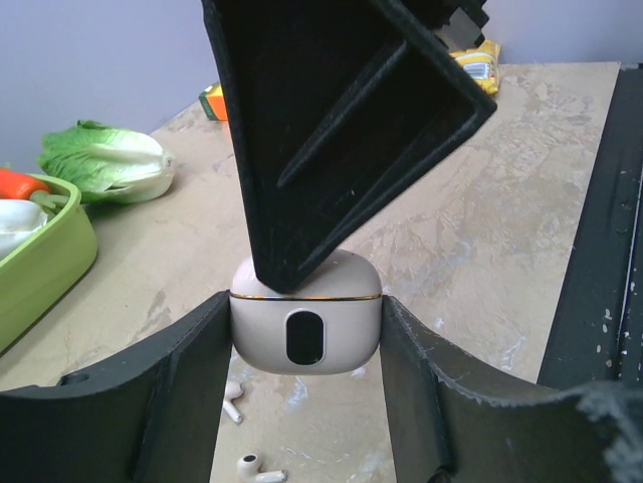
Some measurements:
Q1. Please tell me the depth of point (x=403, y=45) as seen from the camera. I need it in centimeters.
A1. 8.0

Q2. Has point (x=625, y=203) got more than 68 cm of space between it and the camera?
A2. No.

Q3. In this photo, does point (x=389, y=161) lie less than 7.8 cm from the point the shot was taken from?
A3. No.

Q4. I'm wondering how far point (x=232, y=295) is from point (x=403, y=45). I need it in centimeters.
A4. 9.2

